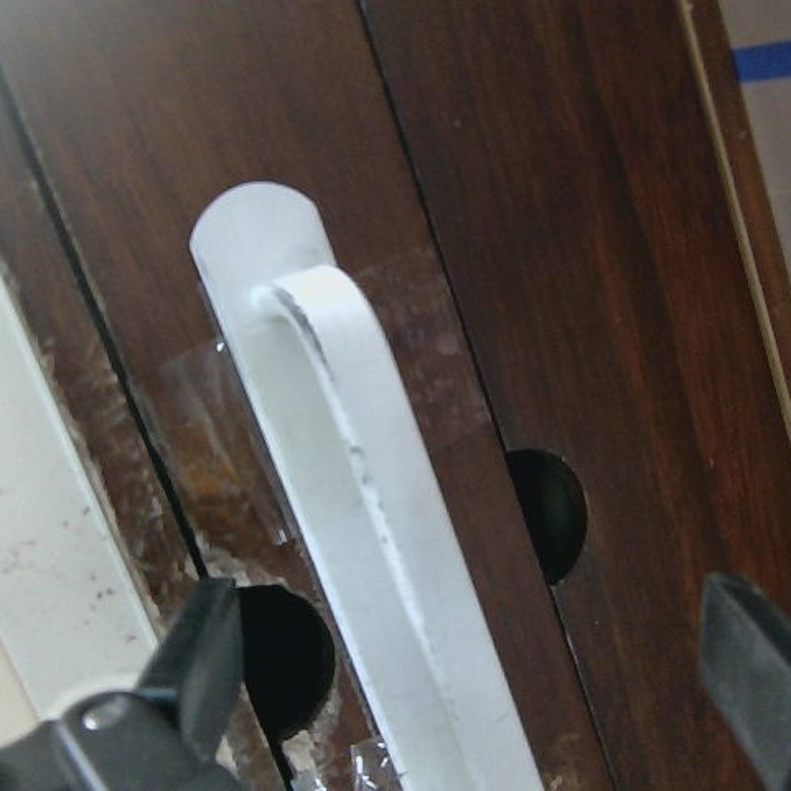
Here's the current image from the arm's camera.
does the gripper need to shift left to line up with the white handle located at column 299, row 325 Yes.
